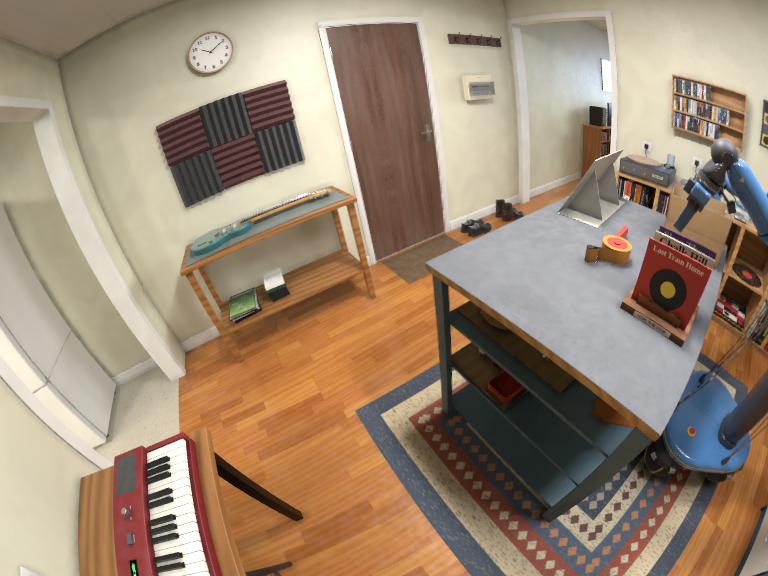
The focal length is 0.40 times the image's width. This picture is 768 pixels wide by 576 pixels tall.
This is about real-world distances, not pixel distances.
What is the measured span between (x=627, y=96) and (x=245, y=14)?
9.554 ft

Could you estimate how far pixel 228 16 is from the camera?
1.238 meters

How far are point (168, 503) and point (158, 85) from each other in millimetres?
2146

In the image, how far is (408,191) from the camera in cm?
255.7

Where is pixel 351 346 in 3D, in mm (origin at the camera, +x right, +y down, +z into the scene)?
(-209, 375, 1937)

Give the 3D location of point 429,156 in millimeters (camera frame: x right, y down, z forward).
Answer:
(397, -1148, 2492)

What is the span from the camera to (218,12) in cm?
118.9

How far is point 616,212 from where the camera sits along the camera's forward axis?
106.4 cm

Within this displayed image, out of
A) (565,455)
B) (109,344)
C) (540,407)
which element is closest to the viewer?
(565,455)

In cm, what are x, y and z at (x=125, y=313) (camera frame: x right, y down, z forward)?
(-170.3, 16.8, 151.3)

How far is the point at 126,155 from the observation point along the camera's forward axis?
1347mm

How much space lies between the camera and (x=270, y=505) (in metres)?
0.905

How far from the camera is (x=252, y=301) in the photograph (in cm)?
197.4

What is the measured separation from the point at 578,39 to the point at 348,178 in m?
3.939

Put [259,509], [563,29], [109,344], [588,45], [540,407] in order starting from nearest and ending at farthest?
[540,407]
[259,509]
[109,344]
[563,29]
[588,45]

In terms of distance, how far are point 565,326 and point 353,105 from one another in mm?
2067

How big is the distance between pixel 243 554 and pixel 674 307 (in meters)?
1.827

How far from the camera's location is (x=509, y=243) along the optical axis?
991 millimetres

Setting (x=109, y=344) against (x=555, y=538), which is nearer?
(x=555, y=538)

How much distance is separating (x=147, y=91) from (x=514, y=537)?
9.913 ft

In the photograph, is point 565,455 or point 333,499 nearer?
point 565,455

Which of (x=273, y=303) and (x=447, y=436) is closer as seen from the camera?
(x=447, y=436)

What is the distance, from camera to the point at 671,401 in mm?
405
